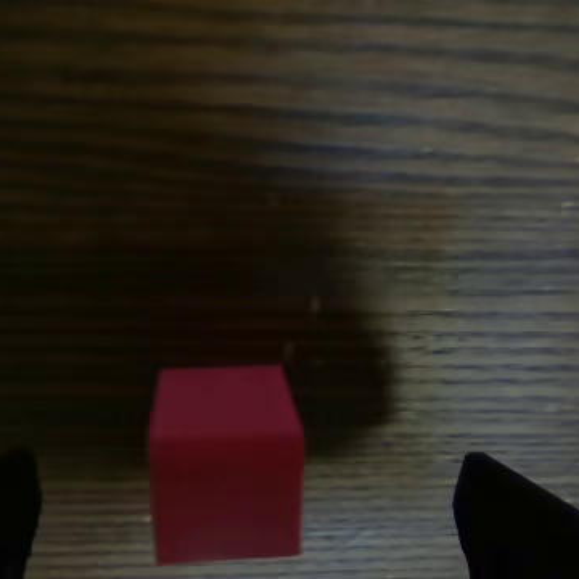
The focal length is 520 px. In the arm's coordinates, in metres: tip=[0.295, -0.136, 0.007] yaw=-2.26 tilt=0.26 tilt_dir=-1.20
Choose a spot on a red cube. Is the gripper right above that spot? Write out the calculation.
Red cube: at (225, 433)
Spot straight below the gripper: (242, 483)
Error right in the image ~ -0.004 m
Error up in the image ~ 0.015 m
Image right, in the arm's axes = (cos(yaw), sin(yaw)) = (cos(-2.26), sin(-2.26)) = (-0.636, -0.772)
Image up, in the arm's axes = (-sin(yaw), cos(yaw)) = (0.772, -0.636)
Move = error right * image right + error up * image up = -0.004 * (-0.636, -0.772) + 0.015 * (0.772, -0.636) = (0.014, -0.006) m
Goal = tip + move = (0.295, -0.136) + (0.014, -0.006) = (0.309, -0.142) m
Length of the move = sqrt(0.014**2 + (-0.006)**2) = 0.015 m
Lined up (within 0.02 m)? 0.015 < 0.02, so yes
